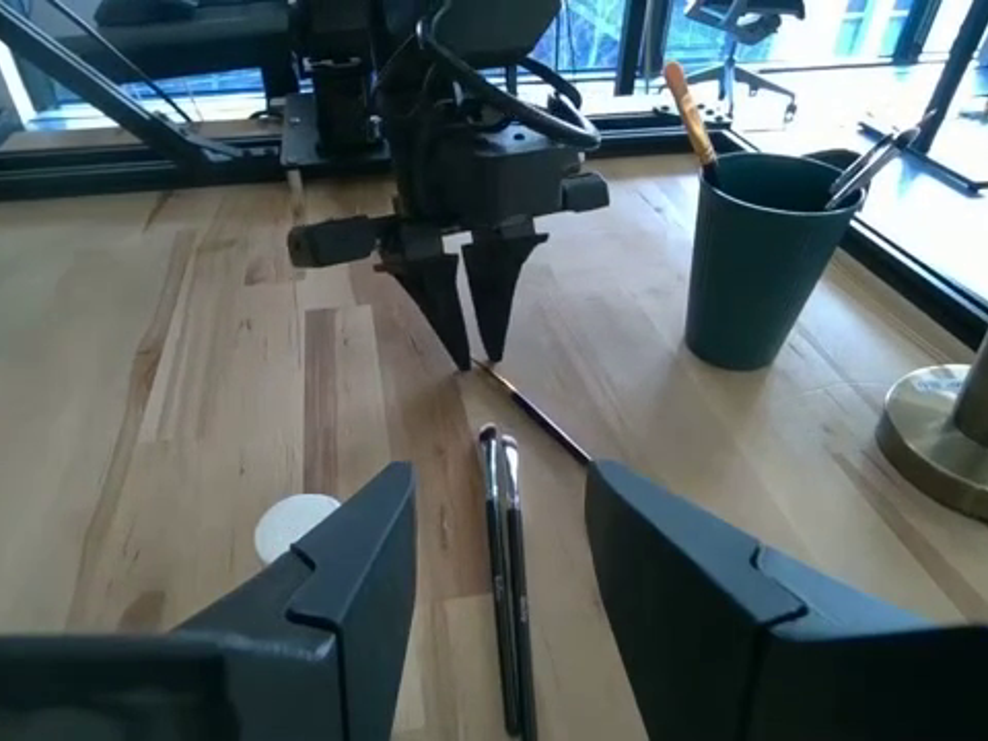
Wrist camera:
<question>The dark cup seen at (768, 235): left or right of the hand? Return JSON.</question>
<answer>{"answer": "right"}</answer>
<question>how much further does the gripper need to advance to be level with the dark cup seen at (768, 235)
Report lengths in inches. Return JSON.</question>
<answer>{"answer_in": 9.4}</answer>
